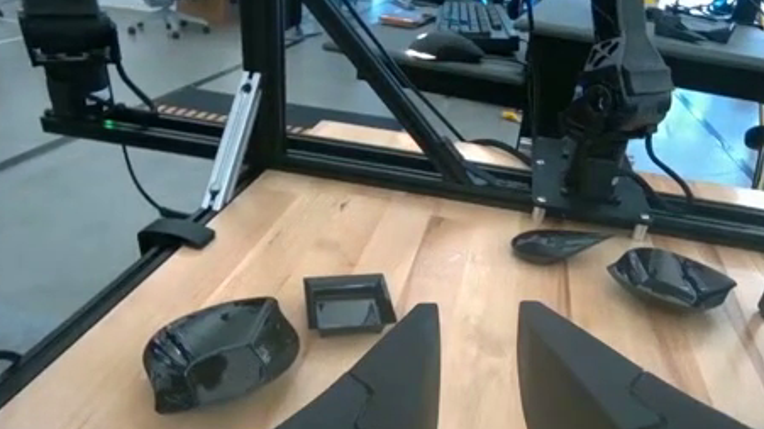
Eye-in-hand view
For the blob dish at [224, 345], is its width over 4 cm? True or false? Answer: true
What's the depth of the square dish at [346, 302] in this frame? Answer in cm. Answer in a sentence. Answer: The distance from the camera to the square dish at [346, 302] comes out to 40.9 cm.
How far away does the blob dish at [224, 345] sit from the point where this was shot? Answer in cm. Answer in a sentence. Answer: The blob dish at [224, 345] appears at a camera distance of 33.8 cm.
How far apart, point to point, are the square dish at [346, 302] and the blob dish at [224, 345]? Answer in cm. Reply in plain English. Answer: Straight-line distance, the square dish at [346, 302] to the blob dish at [224, 345]: 9.8 cm.
